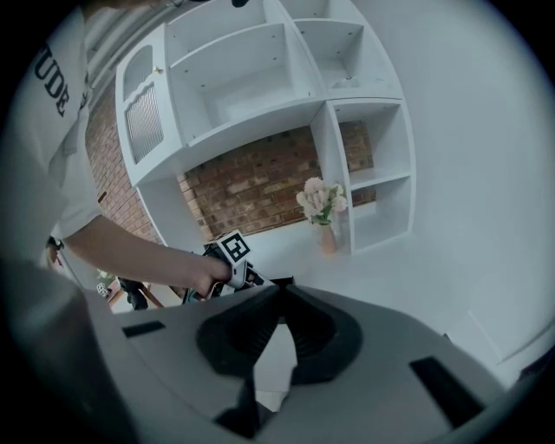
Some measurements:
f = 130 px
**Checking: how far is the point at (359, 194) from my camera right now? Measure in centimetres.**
65.0 cm

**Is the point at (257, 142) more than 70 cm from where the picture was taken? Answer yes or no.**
No

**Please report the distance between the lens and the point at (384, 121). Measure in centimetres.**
35.1 cm

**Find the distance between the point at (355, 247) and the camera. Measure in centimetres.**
46.5 cm

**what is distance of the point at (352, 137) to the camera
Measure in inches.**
21.7 in

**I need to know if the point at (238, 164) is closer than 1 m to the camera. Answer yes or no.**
Yes

